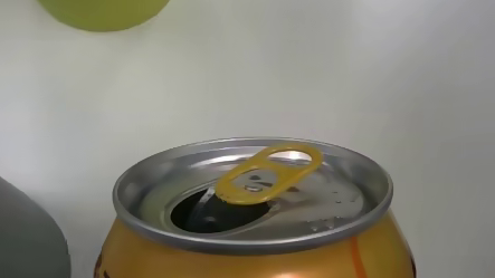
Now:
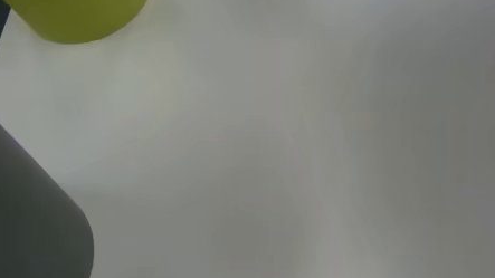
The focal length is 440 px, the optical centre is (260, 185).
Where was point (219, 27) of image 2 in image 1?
[245, 52]
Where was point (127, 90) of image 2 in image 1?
[134, 102]
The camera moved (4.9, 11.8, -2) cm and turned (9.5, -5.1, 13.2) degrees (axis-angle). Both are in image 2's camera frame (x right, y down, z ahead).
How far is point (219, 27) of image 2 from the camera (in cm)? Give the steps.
In image 1: (245, 52)
Lens distortion: small
With the camera's turn undone = (245, 52) rotated by (-9.5, 5.1, -13.2) degrees = (263, 130)
Parallax in y = 130 - 27 = 103 px
Pixels from centre = 130 - 185 = -55 px
Depth = (focal length * move down - pixels from centre * move ahead) / parallax = (440 * 11.8 - (-55) * (-2)) / 103 = (5192 - 110) / 103 = 5082 / 103 = 49.3 cm
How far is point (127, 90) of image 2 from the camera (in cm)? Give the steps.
In image 1: (134, 102)
Lens distortion: small
With the camera's turn undone = (134, 102) rotated by (-9.5, 5.1, -13.2) degrees = (170, 202)
Parallax in y = 202 - 90 = 112 px
Pixels from centre = 202 - 185 = 17 px
Depth = (focal length * move down - pixels from centre * move ahead) / parallax = (440 * 11.8 - 17 * (-2)) / 112 = (5192 - (-34)) / 112 = 5226 / 112 = 46.7 cm
